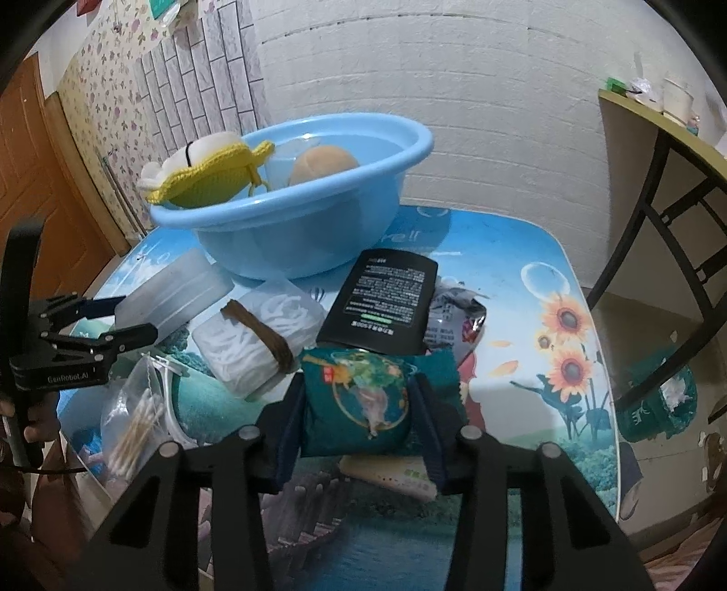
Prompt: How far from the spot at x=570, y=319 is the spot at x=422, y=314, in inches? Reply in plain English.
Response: It's about 5.0 inches.

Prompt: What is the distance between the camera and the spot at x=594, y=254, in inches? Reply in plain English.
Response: Maybe 25.7 inches.

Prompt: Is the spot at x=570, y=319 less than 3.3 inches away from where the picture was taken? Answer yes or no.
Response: no

